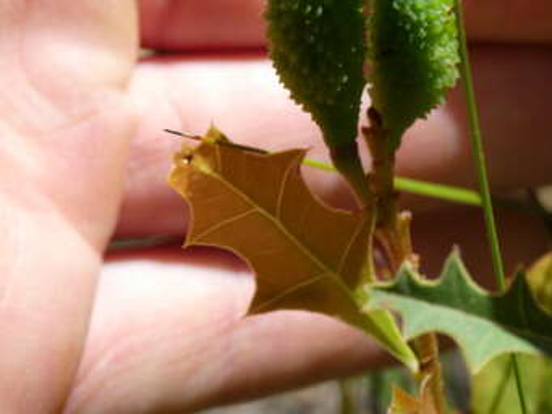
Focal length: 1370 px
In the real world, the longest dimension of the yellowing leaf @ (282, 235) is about 0.03 m.
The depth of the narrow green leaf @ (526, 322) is 0.12 m.
